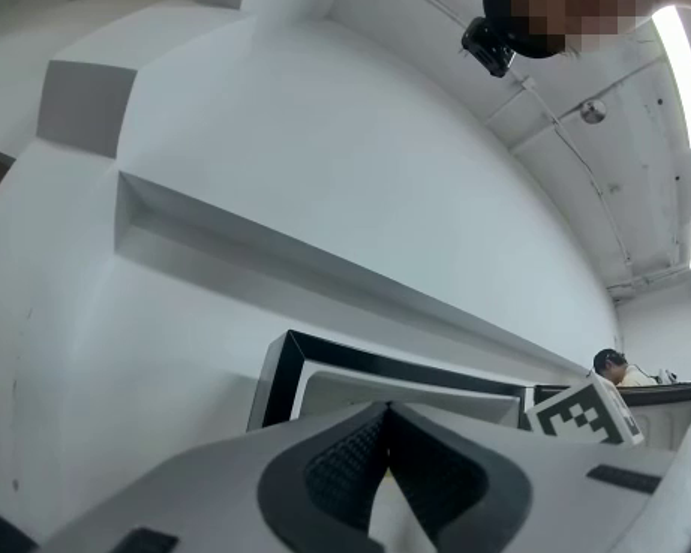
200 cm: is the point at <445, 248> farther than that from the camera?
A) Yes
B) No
B) No
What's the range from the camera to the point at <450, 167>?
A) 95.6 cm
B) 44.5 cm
A) 95.6 cm
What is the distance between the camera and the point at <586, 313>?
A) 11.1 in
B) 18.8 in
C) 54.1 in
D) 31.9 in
C) 54.1 in
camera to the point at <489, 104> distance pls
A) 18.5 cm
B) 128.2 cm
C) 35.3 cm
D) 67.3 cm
B) 128.2 cm
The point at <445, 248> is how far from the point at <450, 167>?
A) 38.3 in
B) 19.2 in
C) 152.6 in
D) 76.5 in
B) 19.2 in
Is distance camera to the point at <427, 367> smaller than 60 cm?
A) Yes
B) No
A) Yes
